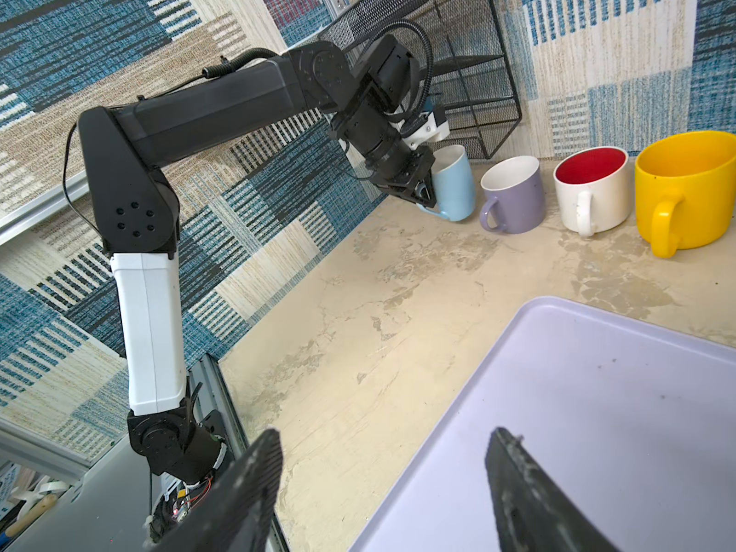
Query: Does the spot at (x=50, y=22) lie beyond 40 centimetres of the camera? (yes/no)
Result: yes
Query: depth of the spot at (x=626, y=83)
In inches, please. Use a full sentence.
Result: In this image, the depth of the spot at (x=626, y=83) is roughly 18.0 inches.
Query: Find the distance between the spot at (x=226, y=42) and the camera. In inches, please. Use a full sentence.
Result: The distance from the camera to the spot at (x=226, y=42) is 26.1 inches.
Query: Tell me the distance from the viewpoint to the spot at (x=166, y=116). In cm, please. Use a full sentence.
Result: In camera coordinates, the spot at (x=166, y=116) has a depth of 32.0 centimetres.
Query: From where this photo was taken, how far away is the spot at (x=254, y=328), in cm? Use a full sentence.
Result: In camera coordinates, the spot at (x=254, y=328) has a depth of 73.0 centimetres.
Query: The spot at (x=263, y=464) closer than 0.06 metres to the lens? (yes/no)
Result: no
